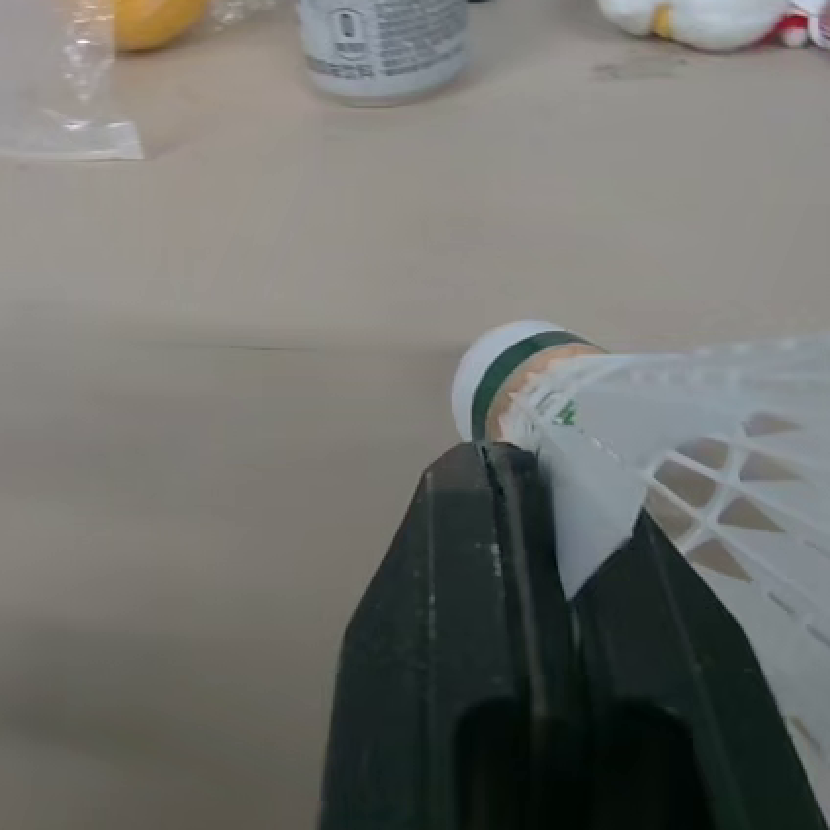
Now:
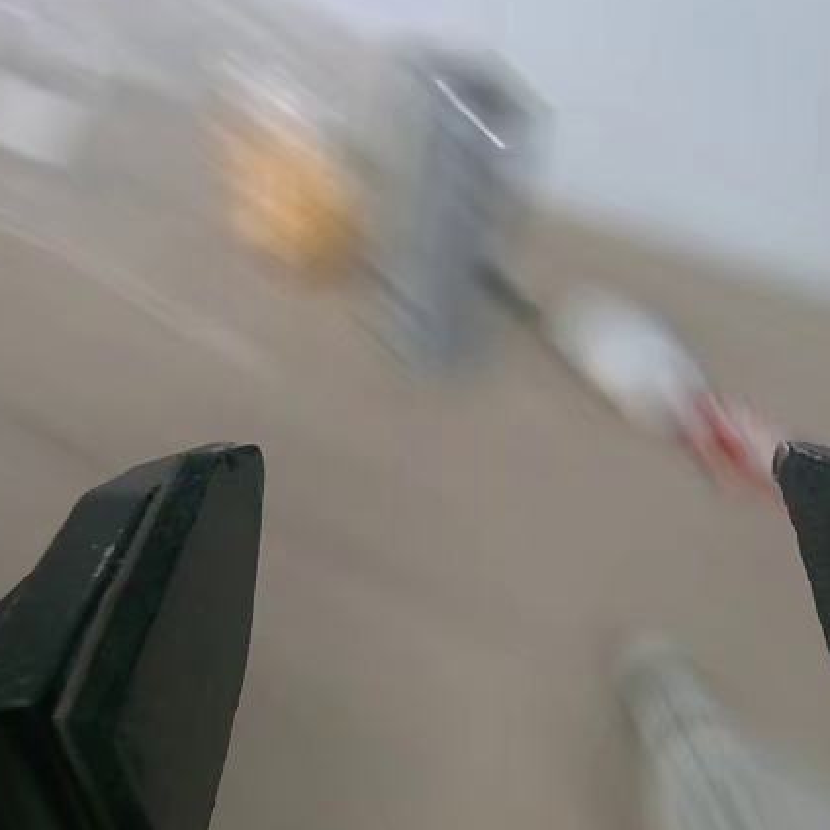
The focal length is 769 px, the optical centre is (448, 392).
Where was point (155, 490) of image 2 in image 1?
on the gripper
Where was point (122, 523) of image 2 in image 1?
on the gripper
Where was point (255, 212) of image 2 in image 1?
out of view
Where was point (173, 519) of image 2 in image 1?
on the gripper
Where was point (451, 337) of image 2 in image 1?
[439, 56]
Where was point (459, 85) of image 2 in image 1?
out of view
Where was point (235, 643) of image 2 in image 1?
on the gripper
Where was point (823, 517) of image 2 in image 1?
on the gripper
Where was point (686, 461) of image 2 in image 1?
out of view
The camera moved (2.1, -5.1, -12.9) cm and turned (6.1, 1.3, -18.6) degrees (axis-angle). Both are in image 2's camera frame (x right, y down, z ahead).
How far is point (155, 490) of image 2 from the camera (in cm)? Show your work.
In image 1: it moves with the camera, so can't triangulate
Depth by eye ≈ 7.4 cm
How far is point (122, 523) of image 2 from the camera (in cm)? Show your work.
In image 1: it moves with the camera, so can't triangulate
Depth by eye ≈ 6.9 cm
